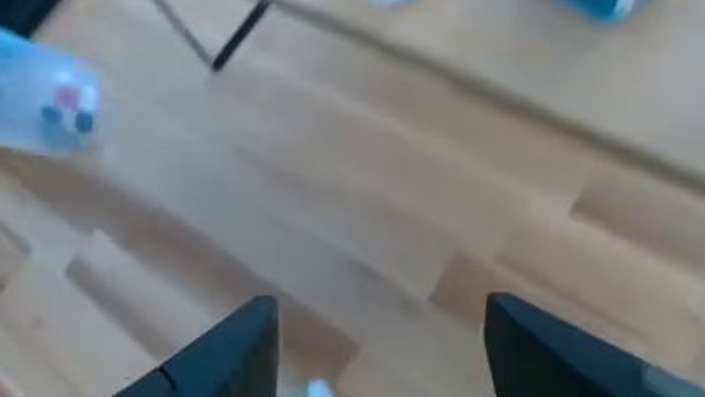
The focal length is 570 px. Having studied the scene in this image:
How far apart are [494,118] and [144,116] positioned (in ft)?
0.913

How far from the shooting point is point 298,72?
17.25 inches

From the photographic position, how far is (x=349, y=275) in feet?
1.194

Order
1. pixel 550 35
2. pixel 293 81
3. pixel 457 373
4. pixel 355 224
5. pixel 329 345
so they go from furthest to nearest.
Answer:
pixel 293 81
pixel 355 224
pixel 329 345
pixel 457 373
pixel 550 35

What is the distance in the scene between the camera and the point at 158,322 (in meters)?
0.386

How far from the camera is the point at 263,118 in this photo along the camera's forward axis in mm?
430

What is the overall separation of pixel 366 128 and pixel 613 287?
0.188 m

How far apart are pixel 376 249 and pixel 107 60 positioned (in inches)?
12.22

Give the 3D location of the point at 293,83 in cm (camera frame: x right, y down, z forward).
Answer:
(-4.6, -8.8, 43.5)

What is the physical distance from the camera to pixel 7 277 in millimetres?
437

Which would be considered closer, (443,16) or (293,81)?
(443,16)

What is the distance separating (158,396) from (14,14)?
59.9 centimetres

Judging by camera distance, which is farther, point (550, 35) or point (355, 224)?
point (355, 224)

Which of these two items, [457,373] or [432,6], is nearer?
[432,6]

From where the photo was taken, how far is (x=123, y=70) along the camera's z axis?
48.9 centimetres

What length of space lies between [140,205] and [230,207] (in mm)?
77

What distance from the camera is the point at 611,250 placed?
12.98 inches

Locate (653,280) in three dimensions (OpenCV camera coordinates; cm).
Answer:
(16.8, 4.6, 31.8)

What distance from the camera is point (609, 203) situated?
34.1 cm

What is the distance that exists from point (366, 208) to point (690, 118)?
21.3cm

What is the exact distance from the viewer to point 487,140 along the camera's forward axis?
376 mm

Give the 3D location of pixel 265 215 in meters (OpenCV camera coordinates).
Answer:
(-0.062, 0.013, 0.397)

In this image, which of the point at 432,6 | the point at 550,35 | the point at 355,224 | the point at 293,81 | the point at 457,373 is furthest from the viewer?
the point at 293,81
